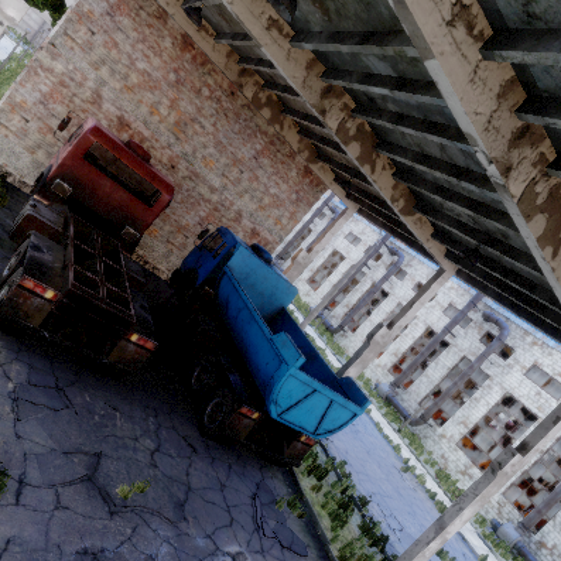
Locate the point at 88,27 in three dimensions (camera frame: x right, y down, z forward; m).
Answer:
(-5.86, -7.75, 15.71)

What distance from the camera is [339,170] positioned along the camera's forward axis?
56.2 feet

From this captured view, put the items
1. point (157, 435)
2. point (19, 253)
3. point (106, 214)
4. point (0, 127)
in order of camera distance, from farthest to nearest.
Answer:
point (0, 127) → point (106, 214) → point (19, 253) → point (157, 435)

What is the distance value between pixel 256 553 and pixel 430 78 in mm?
9132

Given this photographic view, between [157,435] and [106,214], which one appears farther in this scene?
[106,214]

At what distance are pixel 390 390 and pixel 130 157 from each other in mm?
26793

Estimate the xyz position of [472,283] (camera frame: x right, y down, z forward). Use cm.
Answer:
(626, 13, 1417)

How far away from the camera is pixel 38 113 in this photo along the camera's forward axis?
53.1ft

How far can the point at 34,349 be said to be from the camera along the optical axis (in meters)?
9.43

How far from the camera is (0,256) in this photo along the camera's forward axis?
38.6 ft

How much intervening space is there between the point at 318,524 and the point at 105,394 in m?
6.09

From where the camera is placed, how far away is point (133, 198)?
1434cm

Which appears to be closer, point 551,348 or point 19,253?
point 19,253

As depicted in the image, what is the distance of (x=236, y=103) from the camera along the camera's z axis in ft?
59.1

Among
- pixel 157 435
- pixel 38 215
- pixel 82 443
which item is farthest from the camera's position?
pixel 38 215

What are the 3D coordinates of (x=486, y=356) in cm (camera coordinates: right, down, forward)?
(1456, 541, 3011)

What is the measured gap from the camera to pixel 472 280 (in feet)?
46.7

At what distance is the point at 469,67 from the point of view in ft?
17.2

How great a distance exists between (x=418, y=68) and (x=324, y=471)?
445 inches

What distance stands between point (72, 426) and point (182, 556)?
2.96 metres

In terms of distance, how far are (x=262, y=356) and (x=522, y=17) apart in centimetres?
832

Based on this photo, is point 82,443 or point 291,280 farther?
point 291,280

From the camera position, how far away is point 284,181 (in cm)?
1988
